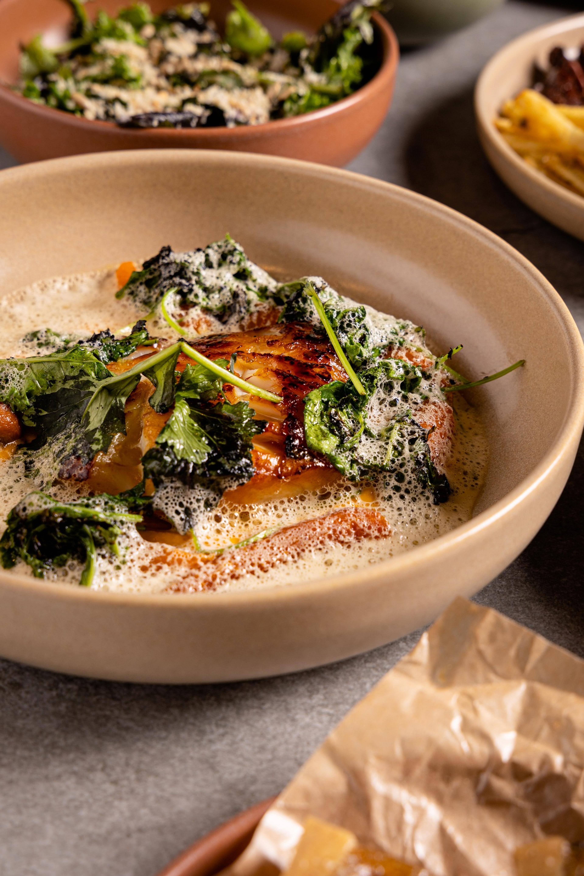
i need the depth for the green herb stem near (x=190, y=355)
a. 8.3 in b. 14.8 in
b. 14.8 in
